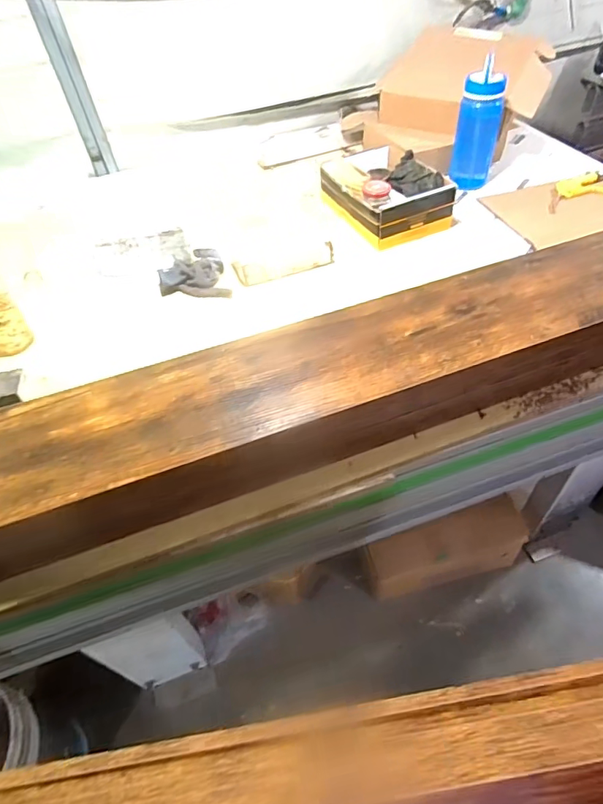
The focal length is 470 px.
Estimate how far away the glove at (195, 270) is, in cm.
102.8
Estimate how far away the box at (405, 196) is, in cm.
118.1
